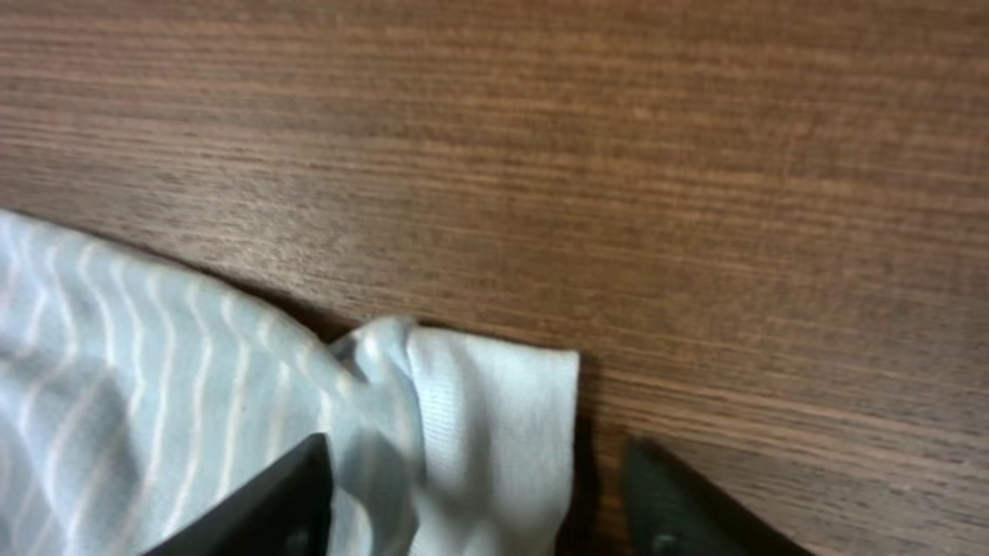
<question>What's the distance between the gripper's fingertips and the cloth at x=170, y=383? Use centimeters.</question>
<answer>Around 7.6 centimeters.</answer>
